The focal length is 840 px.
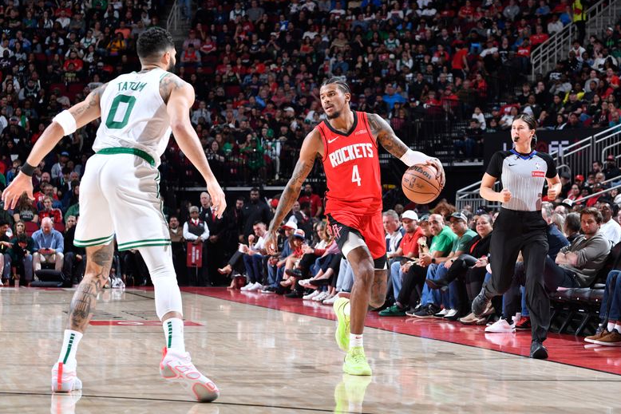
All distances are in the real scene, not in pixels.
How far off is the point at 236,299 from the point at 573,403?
8257 mm

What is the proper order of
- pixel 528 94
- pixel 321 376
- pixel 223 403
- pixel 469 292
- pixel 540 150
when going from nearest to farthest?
pixel 223 403 < pixel 321 376 < pixel 469 292 < pixel 540 150 < pixel 528 94

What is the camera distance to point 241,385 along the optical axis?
4.64 meters

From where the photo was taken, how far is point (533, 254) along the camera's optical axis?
245 inches

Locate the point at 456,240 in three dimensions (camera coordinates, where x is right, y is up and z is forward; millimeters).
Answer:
(1648, -379, 9504)

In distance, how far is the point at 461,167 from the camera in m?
16.9

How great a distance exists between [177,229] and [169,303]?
12394 mm

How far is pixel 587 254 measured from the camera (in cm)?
767

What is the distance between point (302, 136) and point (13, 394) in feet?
46.8

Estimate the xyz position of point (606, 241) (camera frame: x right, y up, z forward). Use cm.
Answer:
(271, -31, 770)

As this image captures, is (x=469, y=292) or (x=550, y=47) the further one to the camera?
(x=550, y=47)

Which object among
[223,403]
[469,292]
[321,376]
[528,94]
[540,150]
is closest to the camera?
[223,403]

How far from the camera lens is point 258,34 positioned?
2308 cm

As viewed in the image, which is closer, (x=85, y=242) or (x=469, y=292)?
(x=85, y=242)

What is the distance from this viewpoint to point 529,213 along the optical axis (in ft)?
20.6

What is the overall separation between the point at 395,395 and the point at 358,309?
40.1 inches

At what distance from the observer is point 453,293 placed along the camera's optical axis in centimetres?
929

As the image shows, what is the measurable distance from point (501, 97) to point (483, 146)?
104 inches

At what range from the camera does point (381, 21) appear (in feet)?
72.4

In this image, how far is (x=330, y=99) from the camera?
561cm

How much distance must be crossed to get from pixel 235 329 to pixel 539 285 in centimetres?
302

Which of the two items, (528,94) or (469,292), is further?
(528,94)

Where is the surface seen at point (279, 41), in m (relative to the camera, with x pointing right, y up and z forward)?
(-0.82, 4.44, 22.56)
